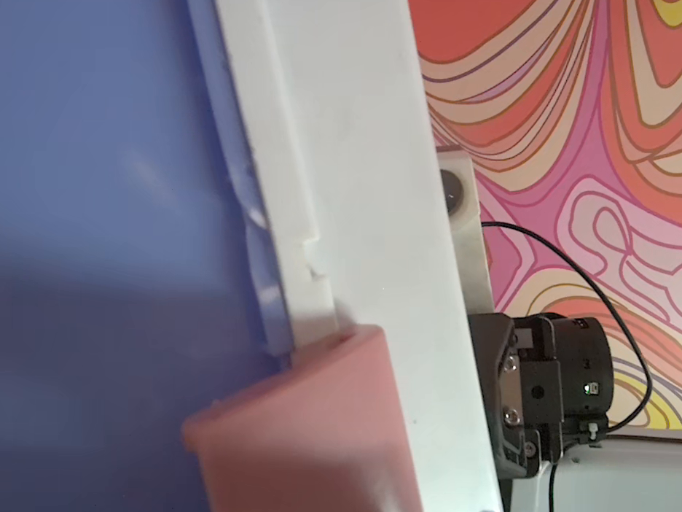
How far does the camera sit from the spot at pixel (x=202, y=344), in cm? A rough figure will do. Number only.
9

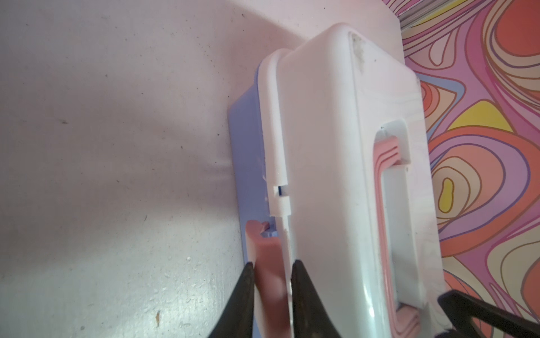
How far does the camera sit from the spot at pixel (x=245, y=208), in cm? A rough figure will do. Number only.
17

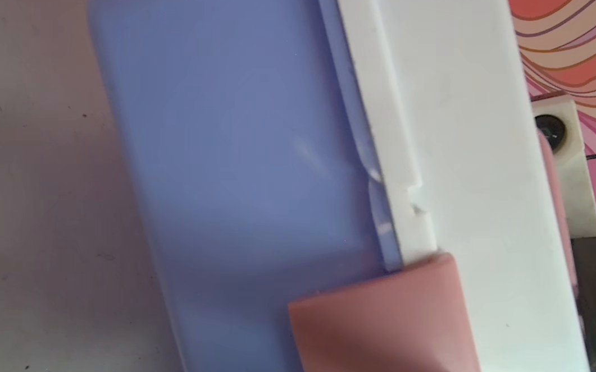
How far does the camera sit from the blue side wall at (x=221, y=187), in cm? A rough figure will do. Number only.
10

